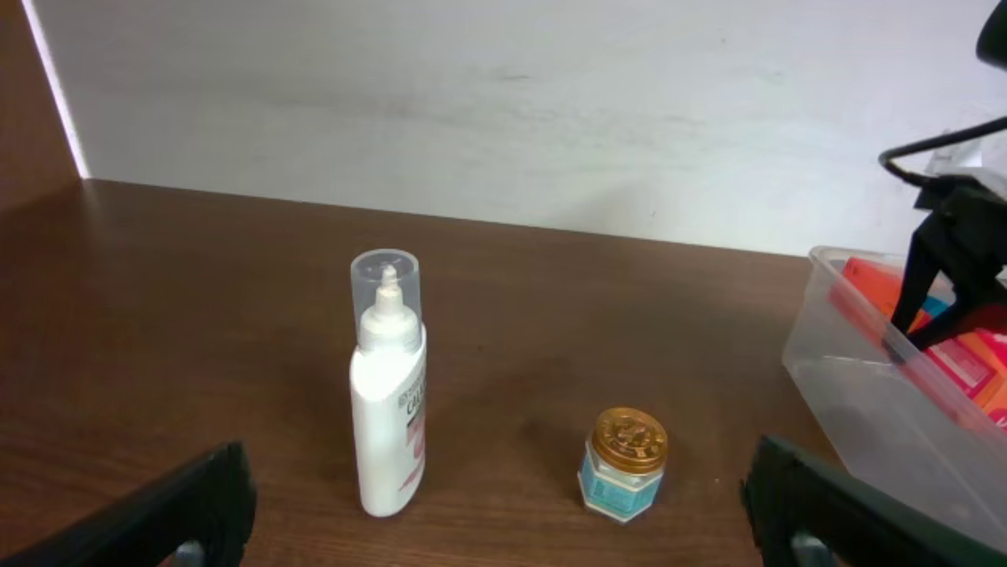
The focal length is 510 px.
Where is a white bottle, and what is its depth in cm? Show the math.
Position in the image: (389, 355)
Edge pixels: (351, 383), (424, 383)
Span in the image = 424 - 351 = 73 px
True span ≈ 3.4 cm
Depth = focal length * true span / span in the image = 510 * 3.4 / 73 = 23.8 cm
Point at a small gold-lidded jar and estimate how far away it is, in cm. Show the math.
Position in the image: (620, 473)
Edge pixels: (604, 514), (641, 413)
Span in the image = sqrt((641 - 604)^2 + (514 - 413)^2) = 108 px
True span ≈ 5.9 cm
Depth = focal length * true span / span in the image = 510 * 5.9 / 108 = 27.9 cm
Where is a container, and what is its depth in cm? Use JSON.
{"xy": [918, 441], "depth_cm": 27.6}
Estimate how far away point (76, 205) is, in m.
0.569
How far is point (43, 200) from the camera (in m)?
0.574
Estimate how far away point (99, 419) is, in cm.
31.0
